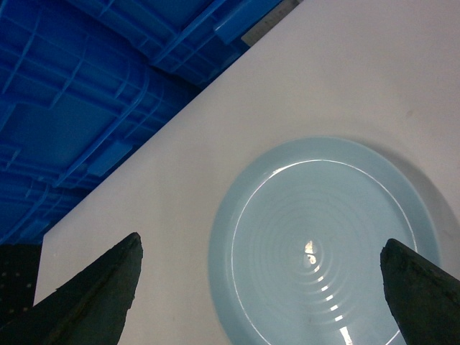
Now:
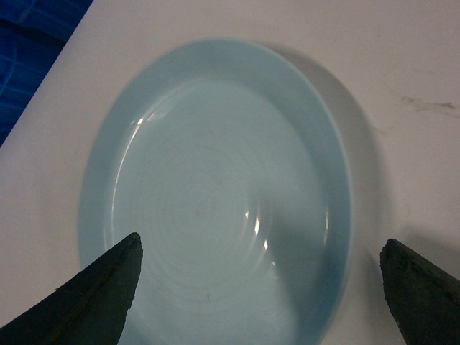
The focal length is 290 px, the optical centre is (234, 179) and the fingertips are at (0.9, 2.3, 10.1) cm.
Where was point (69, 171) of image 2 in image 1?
[192, 193]
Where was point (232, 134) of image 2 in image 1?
[344, 207]
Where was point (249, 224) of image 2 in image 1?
[350, 275]
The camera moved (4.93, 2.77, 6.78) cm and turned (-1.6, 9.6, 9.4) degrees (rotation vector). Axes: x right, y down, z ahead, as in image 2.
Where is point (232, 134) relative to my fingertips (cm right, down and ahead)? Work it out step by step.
Same point in image 1: (344, 207)
Lens distortion: small
Corrected for the turn = (344, 207) rotated by (1.6, -9.6, -9.4) degrees = (294, 184)
Shift in x = 294 − 232 = 62 px
Pixels from centre = 294 − 234 = 60 px
Depth = (focal length × move right − pixels from centre × move ahead) / shift = (290 × 4.93 − 60 × 6.78) / 62 = (1429.7 − 406.8) / 62 = 1022.9 / 62 = 16.5 cm
Right of the camera = (x − centre x) × depth / focal length = (232 − 234) × 16.5 / 290 = -0.1 cm
Down from the camera = (y − centre y) × depth / focal length = (134 − 179) × 16.5 / 290 = -2.6 cm
Offset = (right, down, depth) − fingertips = (-0.1, -2.6, 16.5) − (0.9, 2.3, 10.1) = (-1.0, -4.9, 6.4) cm
Is that point where the fingertips would close? no
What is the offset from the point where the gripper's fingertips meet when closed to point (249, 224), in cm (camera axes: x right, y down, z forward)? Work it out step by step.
Same point in image 1: (350, 275)
Lens distortion: small
Corrected for the turn = (350, 275) rotated by (1.6, -9.6, -9.4) degrees = (309, 246)
Shift in x = 309 − 249 = 60 px
Pixels from centre = 309 − 234 = 75 px
Depth = (focal length × move right − pixels from centre × move ahead) / shift = (290 × 4.93 − 75 × 6.78) / 60 = (1429.7 − 508.5) / 60 = 921.2 / 60 = 15.4 cm
Right of the camera = (x − centre x) × depth / focal length = (249 − 234) × 15.4 / 290 = 0.8 cm
Down from the camera = (y − centre y) × depth / focal length = (224 − 179) × 15.4 / 290 = 2.4 cm
Offset = (right, down, depth) − fingertips = (0.8, 2.4, 15.4) − (0.9, 2.3, 10.1) = (-0.1, 0.1, 5.3) cm
Is that point where the fingertips would close? no
